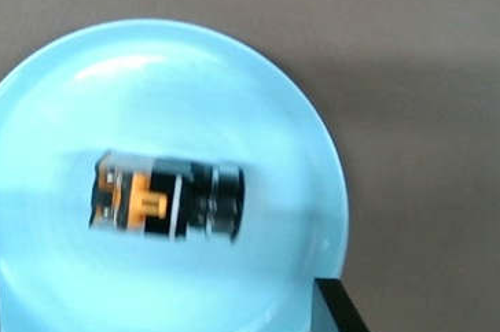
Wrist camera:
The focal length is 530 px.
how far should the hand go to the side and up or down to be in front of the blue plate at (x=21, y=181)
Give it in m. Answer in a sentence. It needs 0.072 meters to the left and 0.017 meters up.
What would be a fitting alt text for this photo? A small black and orange item on a round, pale blue plate.
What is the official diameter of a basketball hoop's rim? 18 inches (about 46 cm)
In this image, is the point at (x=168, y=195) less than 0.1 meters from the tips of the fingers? Yep
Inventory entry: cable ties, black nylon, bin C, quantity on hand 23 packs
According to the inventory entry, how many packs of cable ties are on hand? 23 packs
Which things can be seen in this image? A plate, a black and orange object, a brownish surface, and a dark gripper tip at the edge
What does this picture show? A blurry black and orange object lies on a light blue plate that rests on a brownish surface.
